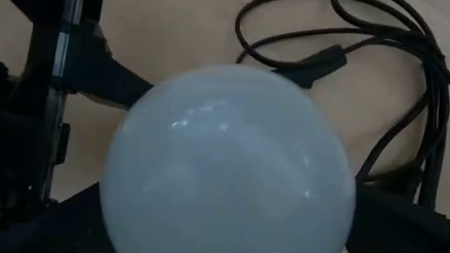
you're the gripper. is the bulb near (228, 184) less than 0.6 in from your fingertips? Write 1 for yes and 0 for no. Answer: 0
